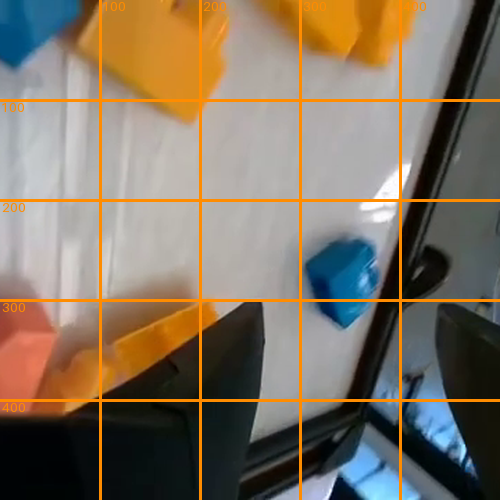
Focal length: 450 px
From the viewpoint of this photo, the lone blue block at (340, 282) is 14 in away.
